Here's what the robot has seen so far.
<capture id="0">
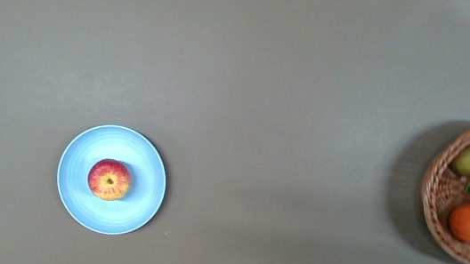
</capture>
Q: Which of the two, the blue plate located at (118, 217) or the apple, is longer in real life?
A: The blue plate.
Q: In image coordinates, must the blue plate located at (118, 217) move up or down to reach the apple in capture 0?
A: Up.
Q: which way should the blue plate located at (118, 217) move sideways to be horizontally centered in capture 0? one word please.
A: Right.
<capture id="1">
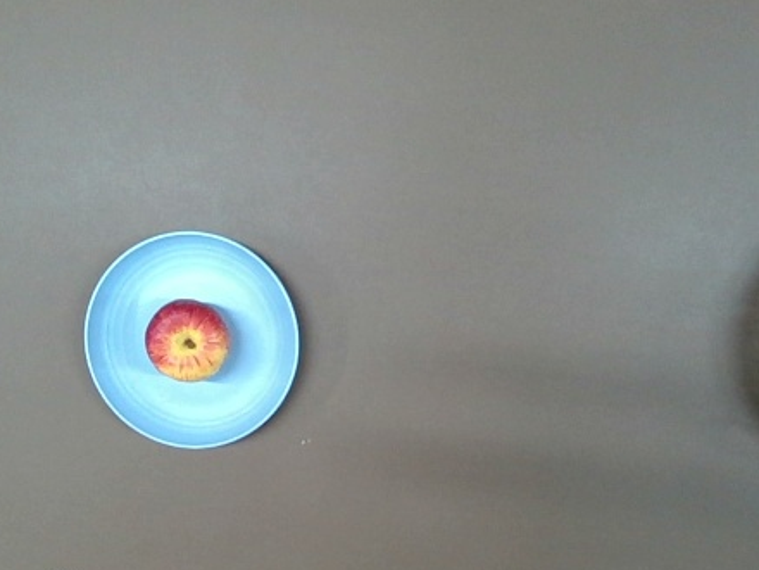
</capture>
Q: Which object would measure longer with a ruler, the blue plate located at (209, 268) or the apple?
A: The blue plate.
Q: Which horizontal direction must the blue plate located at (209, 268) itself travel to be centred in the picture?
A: Right.
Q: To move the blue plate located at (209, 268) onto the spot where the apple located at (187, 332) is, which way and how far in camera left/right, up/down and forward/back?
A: 0.3 inches left, then 2.4 inches down, then 2.3 inches back.
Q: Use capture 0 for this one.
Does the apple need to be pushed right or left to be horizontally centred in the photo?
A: Right.
